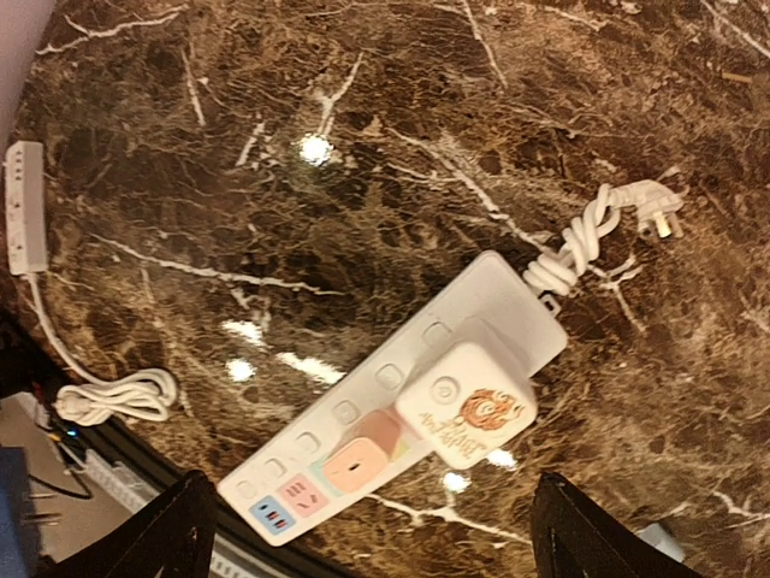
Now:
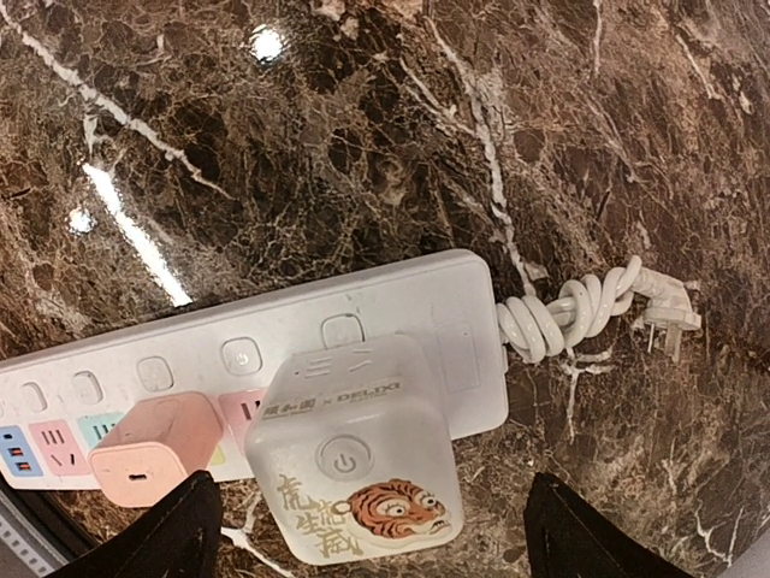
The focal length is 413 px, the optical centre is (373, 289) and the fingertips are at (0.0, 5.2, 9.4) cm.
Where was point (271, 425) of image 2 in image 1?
[404, 390]
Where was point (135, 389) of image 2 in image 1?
[337, 428]
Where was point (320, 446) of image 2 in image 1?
[430, 388]
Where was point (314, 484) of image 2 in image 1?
[438, 412]
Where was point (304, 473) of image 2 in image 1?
[430, 408]
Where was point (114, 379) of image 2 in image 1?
[323, 428]
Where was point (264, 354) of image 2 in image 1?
[401, 369]
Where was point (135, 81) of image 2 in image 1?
[251, 257]
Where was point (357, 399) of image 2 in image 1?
[440, 357]
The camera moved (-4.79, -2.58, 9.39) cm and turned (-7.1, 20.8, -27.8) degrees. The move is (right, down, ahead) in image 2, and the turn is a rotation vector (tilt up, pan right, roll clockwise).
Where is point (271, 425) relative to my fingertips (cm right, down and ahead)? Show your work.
Match in image 1: (404, 390)
Lens distortion: small
With the camera's turn undone = (404, 390) rotated by (7.1, -20.8, 27.8) degrees = (216, 309)
Shift in y = 309 - 425 = -116 px
Pixels from centre = 309 - 289 = 20 px
Depth = (focal length * move down - pixels from centre * move ahead) / shift = (413 * (-2.58) - 20 * 9.39) / (-116) = (-1065.54 - 187.8) / (-116) = -1253.34 / (-116) = 10.8 cm
Right of the camera: about -2.9 cm
Down from the camera: about 3.8 cm
Offset = (right, down, depth) - fingertips = (-2.9, 3.8, 10.8) - (0.0, 5.2, 9.4) = (-2.9, -1.4, 1.4) cm
Would the fingertips close on that exact spot? no
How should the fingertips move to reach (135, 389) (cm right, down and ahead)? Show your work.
Match in image 1: (337, 428)
Lens distortion: too large to triangulate
Depth by eye: about 15.7 cm
Right of the camera: about -10.5 cm
Down from the camera: about 4.4 cm
Offset = (right, down, depth) - fingertips = (-10.5, 4.4, 15.7) - (0.0, 5.2, 9.4) = (-10.5, -0.8, 6.3) cm
Would the fingertips close on that exact spot? no
